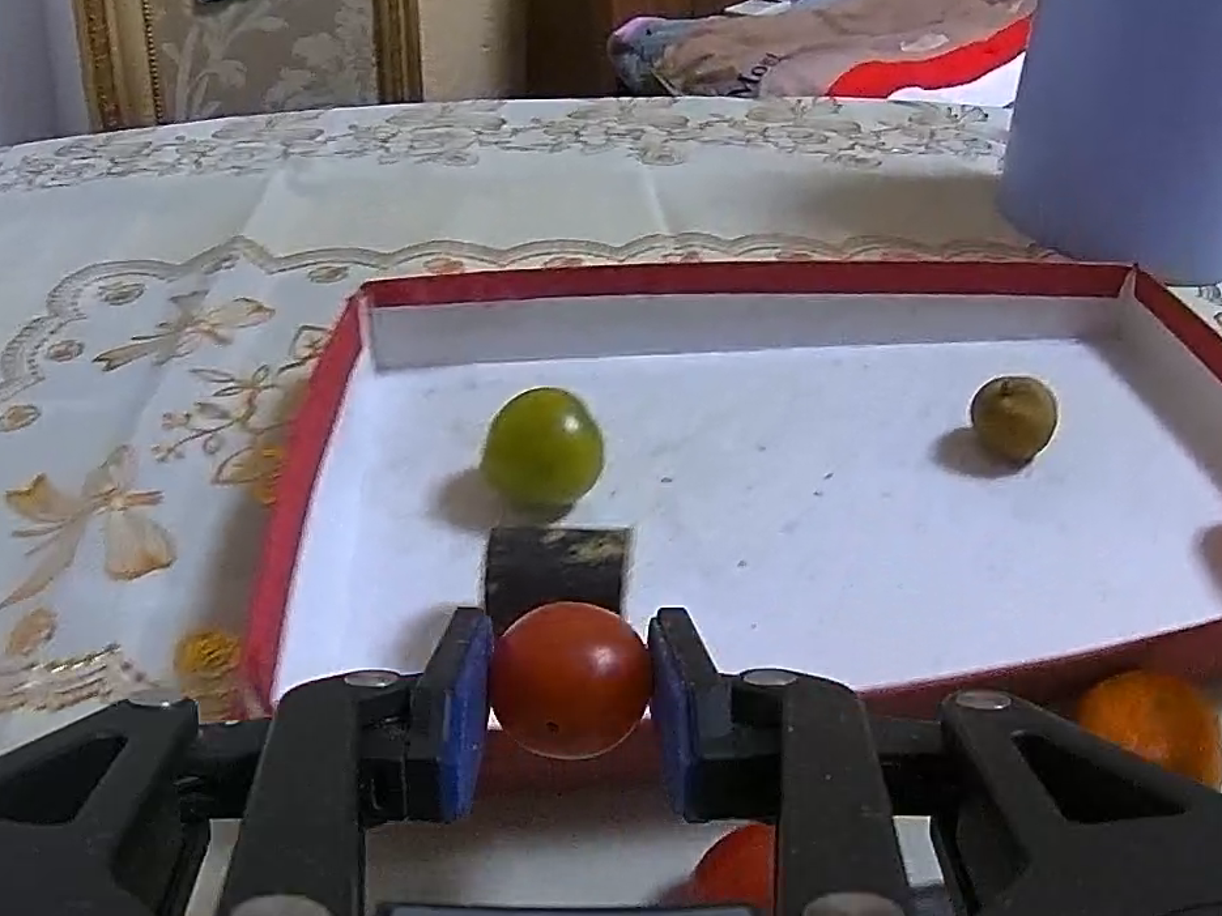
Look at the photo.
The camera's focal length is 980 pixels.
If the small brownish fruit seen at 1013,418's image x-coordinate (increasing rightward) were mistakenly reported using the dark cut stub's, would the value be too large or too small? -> too small
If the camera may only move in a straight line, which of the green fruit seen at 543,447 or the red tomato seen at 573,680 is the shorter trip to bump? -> the red tomato
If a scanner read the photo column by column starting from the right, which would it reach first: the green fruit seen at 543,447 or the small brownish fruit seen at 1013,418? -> the small brownish fruit
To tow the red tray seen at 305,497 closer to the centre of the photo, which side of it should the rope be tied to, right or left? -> right
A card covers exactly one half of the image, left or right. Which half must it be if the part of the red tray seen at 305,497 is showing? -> right
